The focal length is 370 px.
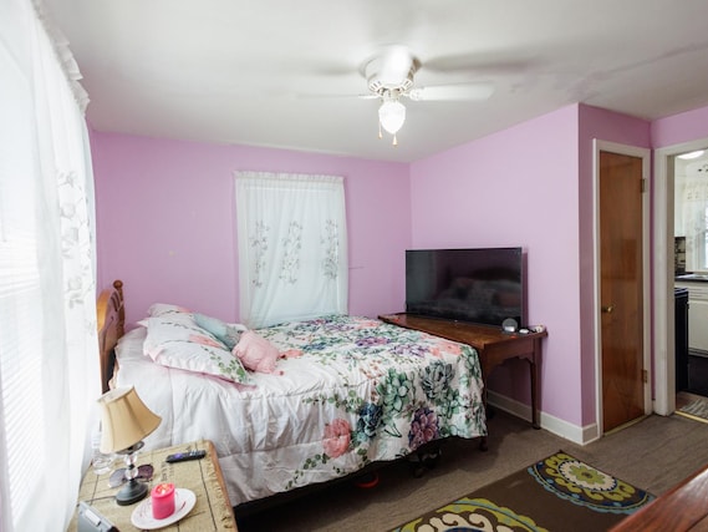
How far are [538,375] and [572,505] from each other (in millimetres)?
1007

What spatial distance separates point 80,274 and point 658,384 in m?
3.97

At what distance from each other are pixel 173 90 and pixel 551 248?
2.73 m

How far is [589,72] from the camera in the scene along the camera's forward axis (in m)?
2.05

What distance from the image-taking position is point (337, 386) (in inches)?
77.7

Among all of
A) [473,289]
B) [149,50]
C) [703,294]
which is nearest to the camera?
[149,50]

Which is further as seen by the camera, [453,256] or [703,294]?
[703,294]

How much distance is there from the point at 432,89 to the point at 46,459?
7.48 ft

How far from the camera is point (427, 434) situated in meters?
2.20

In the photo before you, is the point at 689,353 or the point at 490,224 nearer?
the point at 490,224

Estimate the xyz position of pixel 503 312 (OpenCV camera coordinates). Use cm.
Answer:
(119, 37, 293)

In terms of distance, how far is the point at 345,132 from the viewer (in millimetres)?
2970

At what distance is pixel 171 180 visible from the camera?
9.78 feet

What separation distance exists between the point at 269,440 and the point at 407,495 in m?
0.94

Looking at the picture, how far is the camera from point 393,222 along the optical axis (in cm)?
407

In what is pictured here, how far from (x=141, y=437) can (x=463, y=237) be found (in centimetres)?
299

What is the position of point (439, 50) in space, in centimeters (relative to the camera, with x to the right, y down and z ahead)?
(41, -102, 174)

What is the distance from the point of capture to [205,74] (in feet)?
6.28

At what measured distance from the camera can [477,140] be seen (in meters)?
3.29

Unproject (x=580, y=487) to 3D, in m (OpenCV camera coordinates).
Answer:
(1.31, 1.28, 2.13)

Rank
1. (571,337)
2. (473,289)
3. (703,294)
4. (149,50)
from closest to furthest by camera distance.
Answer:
1. (149,50)
2. (571,337)
3. (473,289)
4. (703,294)

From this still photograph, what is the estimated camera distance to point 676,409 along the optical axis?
3.08 m

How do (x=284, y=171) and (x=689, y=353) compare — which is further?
(x=689, y=353)
